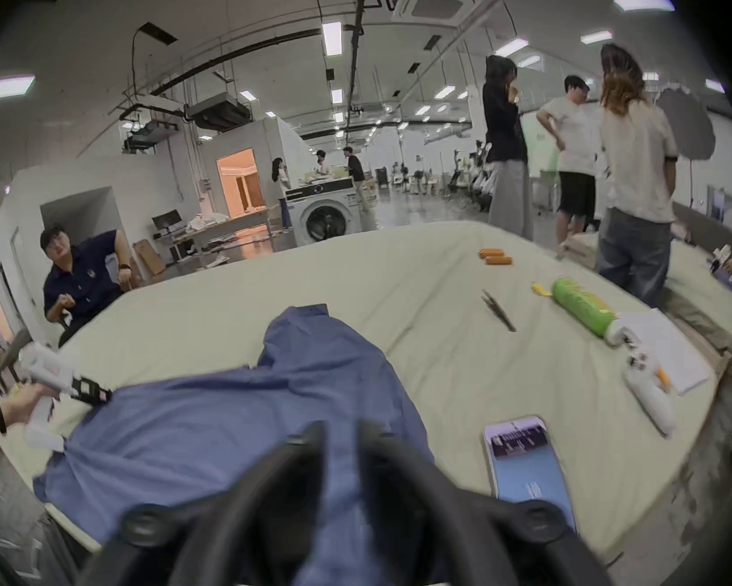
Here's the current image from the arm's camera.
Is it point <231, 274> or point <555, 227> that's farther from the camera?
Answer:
point <555, 227>
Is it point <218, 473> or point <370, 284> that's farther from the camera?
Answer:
point <370, 284>
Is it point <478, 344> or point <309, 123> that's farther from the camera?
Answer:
point <309, 123>
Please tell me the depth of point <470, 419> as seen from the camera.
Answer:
24.3 centimeters
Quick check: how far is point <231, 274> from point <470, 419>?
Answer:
95.7 centimeters
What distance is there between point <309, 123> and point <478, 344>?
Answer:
895.5 centimeters
